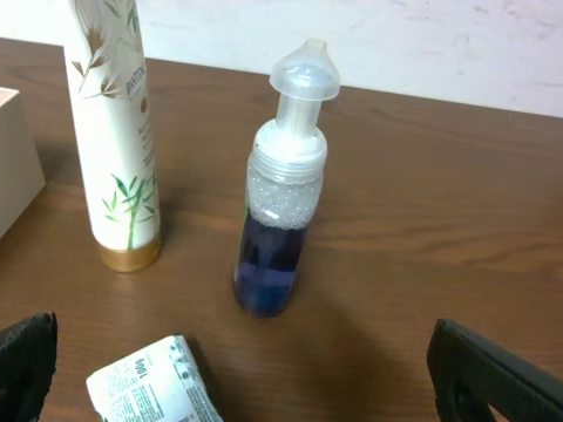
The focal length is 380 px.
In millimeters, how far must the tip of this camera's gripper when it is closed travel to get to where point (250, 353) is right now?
167

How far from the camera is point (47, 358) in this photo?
0.287 ft

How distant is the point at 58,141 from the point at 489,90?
24.05 inches

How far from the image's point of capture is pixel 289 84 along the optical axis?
0.601 ft

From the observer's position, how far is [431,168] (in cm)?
46.2

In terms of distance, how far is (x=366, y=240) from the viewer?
0.350 meters

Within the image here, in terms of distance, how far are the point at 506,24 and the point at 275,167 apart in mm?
527

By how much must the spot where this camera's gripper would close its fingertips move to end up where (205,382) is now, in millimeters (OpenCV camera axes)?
(-36, 71, 136)

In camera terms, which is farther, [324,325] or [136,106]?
[324,325]

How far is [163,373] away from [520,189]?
1.435 feet

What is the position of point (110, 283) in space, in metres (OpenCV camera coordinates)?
(-0.125, 0.053, 0.267)

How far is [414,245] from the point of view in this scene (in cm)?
35.8

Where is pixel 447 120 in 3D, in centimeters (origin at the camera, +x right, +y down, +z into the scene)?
(23.5, -13.0, 57.0)

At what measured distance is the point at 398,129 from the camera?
52.1cm

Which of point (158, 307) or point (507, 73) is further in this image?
point (507, 73)

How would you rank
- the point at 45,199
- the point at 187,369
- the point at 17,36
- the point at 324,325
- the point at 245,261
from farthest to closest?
the point at 17,36
the point at 45,199
the point at 324,325
the point at 245,261
the point at 187,369

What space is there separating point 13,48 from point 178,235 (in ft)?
1.491

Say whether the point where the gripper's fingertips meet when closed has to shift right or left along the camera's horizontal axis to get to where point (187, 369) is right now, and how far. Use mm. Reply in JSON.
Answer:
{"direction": "left", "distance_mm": 41}

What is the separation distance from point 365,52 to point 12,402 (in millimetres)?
596

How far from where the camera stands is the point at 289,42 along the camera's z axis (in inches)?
22.17

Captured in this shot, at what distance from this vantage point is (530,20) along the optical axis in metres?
0.551

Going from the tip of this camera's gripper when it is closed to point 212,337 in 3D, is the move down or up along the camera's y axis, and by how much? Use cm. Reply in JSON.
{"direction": "down", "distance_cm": 5.0}

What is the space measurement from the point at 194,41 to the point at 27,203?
0.364m

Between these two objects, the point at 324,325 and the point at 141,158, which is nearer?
the point at 141,158

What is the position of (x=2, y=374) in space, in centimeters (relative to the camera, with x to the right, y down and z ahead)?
(-5.6, 3.3, 7.1)

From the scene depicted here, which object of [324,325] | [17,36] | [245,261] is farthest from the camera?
[17,36]

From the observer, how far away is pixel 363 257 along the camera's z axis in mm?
334
